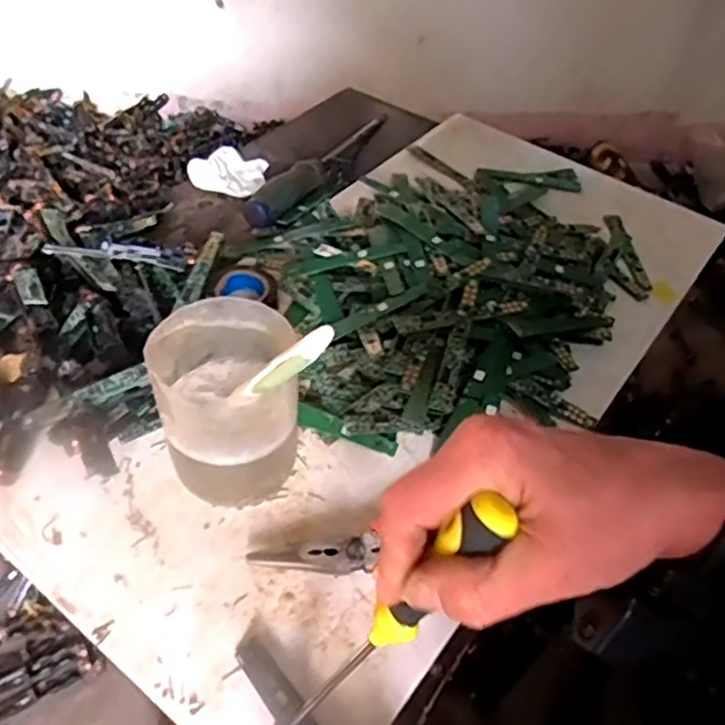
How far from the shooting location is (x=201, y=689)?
33.7cm

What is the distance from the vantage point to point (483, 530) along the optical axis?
254 millimetres

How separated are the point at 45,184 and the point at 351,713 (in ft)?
3.546

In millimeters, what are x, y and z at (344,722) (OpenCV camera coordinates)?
(-8, 170, 330)

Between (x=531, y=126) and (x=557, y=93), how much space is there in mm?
85

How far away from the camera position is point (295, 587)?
14.85 inches

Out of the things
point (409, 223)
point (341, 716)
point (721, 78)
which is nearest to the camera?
point (341, 716)

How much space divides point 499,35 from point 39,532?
46.16 inches

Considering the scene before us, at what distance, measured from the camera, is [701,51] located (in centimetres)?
116.1

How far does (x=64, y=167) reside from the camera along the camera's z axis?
3.996 ft

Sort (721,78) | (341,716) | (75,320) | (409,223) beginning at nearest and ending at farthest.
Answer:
(341,716) < (75,320) < (409,223) < (721,78)

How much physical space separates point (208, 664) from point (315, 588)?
66 mm

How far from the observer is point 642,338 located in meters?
0.526

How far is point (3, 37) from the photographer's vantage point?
1.216 metres

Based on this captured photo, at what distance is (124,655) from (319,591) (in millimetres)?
102

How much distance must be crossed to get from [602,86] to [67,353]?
114.3cm

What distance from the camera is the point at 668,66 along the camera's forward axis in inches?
47.47

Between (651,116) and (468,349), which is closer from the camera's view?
(468,349)

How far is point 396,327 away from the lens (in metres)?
0.474

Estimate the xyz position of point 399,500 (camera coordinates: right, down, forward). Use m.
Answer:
(0.014, 0.052, 0.264)

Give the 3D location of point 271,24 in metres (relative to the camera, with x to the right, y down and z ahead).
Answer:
(-0.157, -0.584, 1.207)
